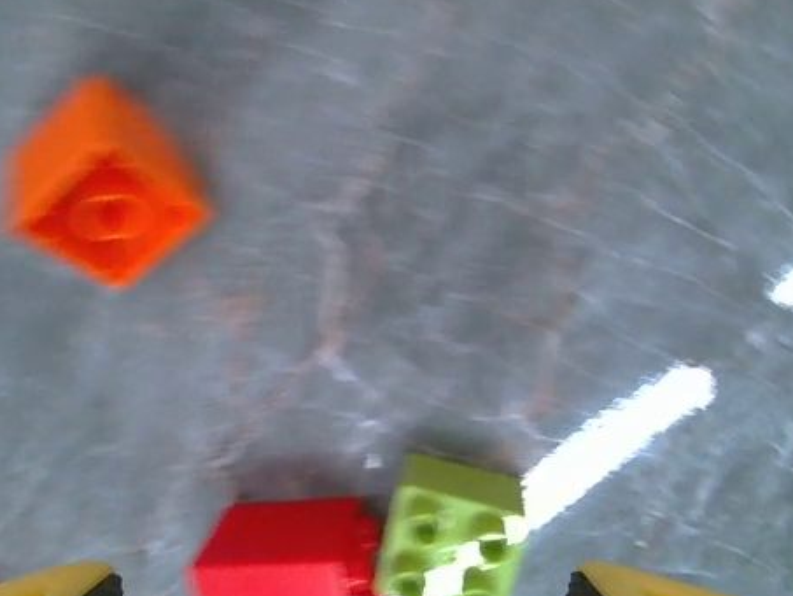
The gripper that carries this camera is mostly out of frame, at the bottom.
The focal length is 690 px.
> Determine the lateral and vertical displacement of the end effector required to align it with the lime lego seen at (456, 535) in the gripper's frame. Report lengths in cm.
right 2.7 centimetres, down 4.1 centimetres
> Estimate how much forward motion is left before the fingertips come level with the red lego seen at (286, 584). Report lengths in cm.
5.1 centimetres
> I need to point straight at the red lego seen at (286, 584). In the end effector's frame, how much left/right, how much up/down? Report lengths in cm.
left 1.3 centimetres, down 5.1 centimetres
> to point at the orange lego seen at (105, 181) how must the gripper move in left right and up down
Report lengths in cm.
left 5.2 centimetres, up 3.7 centimetres
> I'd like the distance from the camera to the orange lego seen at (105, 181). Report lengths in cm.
15.0 centimetres
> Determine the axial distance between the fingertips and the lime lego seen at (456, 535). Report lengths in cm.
5.7 centimetres
